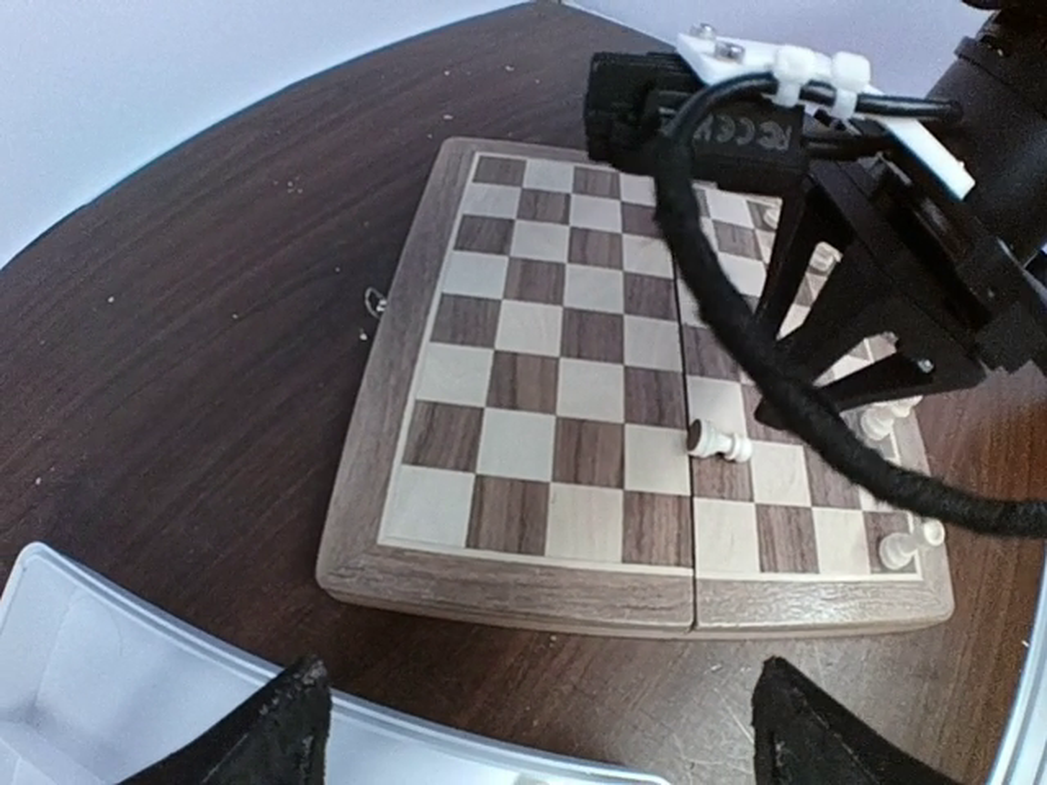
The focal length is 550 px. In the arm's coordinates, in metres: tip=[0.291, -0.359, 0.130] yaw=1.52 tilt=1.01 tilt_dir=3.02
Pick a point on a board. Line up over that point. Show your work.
Board: pixel (521, 489)
Going straight down, the gripper lands at: (511, 712)
Offset right in the picture ≈ 0.001 m
Offset up in the picture ≈ 0.083 m
Picture right, in the arm's axes = (cos(yaw), sin(yaw)) = (cos(1.52), sin(1.52)) = (0.051, 0.999)
Picture up, in the arm's axes = (-sin(yaw), cos(yaw)) = (-0.999, 0.051)
Move = offset right · picture right + offset up · picture up = 0.001 · (0.051, 0.999) + 0.083 · (-0.999, 0.051) = (-0.083, 0.005) m
New position = tip + move = (0.291, -0.359) + (-0.083, 0.005) = (0.208, -0.354) m
Distance to move = √((-0.083)² + 0.005²) = 0.083 m
Lined up before moving (within 0.02 m)? 0.083 ≥ 0.02, so no
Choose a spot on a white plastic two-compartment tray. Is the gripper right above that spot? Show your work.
White plastic two-compartment tray: pixel (110, 686)
Going straight down, the gripper lands at: (511, 712)
Offset right in the picture ≈ -0.171 m
Offset up in the picture ≈ -0.017 m, after correcting for the viewing angle (in raw pixels, the point is above the landing spot)
Picture right, in the arm's axes = (cos(yaw), sin(yaw)) = (cos(1.52), sin(1.52)) = (0.051, 0.999)
Picture up, in the arm's axes = (-sin(yaw), cos(yaw)) = (-0.999, 0.051)
Move = offset right · picture right + offset up · picture up = -0.171 · (0.051, 0.999) + (-0.017) · (-0.999, 0.051) = (0.008, -0.172) m
New position = tip + move = (0.291, -0.359) + (0.008, -0.172) = (0.299, -0.531) m
Distance to move = √(0.008² + (-0.172)²) = 0.172 m
Lined up (within 0.02 m)? 0.172 ≥ 0.02, so no
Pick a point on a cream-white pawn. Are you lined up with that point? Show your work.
Cream-white pawn: pixel (707, 442)
Going straight down, the gripper lands at: (511, 712)
Offset right in the picture ≈ 0.076 m
Offset up in the picture ≈ 0.102 m
Picture right, in the arm's axes = (cos(yaw), sin(yaw)) = (cos(1.52), sin(1.52)) = (0.051, 0.999)
Picture up, in the arm's axes = (-sin(yaw), cos(yaw)) = (-0.999, 0.051)
Move = offset right · picture right + offset up · picture up = 0.076 · (0.051, 0.999) + 0.102 · (-0.999, 0.051) = (-0.098, 0.081) m
New position = tip + move = (0.291, -0.359) + (-0.098, 0.081) = (0.193, -0.278) m
Distance to move = √((-0.098)² + 0.081²) = 0.127 m
Lined up (within 0.02 m)? 0.127 ≥ 0.02, so no
